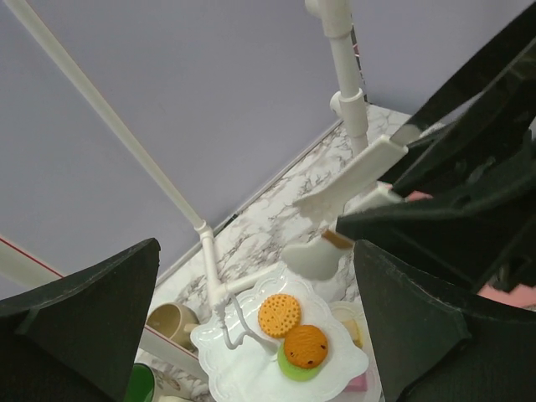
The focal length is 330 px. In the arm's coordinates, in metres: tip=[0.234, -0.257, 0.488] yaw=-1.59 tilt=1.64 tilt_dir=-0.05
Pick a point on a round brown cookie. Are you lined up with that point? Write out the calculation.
Round brown cookie: at (306, 342)
Spot straight below the gripper: (342, 381)
Error right in the picture ≈ -0.028 m
Error up in the picture ≈ 0.035 m
Picture right, in the arm's axes = (cos(yaw), sin(yaw)) = (cos(-1.59), sin(-1.59)) = (-0.019, -1.000)
Picture up, in the arm's axes = (-sin(yaw), cos(yaw)) = (1.000, -0.019)
Move = error right · picture right + error up · picture up = -0.028 · (-0.019, -1.000) + 0.035 · (1.000, -0.019) = (0.036, 0.027) m
New position = tip + move = (0.234, -0.257) + (0.036, 0.027) = (0.270, -0.230) m
Length of the move = √(0.036² + 0.027²) = 0.045 m
Lined up (within 0.02 m)? 0.045 ≥ 0.02, so no
